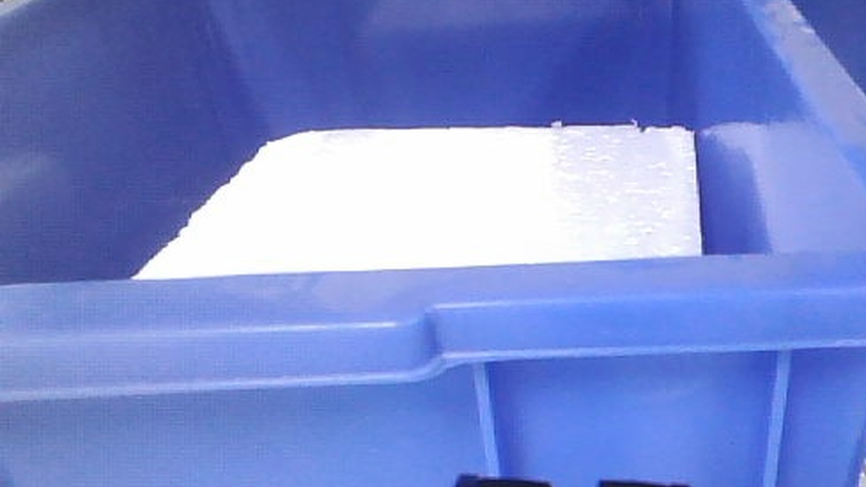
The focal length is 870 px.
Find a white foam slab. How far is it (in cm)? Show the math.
Location: (445, 195)
Edge pixels: (201, 206), (697, 187)
Apparent span = √((697 − 201)² + (206 − 187)²) = 496 px
Real span ≈ 25.3 cm
Distance = focal length × real span / apparent span = 870 × 25.3 / 496 = 44.4 cm
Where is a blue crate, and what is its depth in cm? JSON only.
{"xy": [533, 317], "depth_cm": 17.1}
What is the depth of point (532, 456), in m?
0.216
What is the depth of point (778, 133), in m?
0.281
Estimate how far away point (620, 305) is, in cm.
17.0
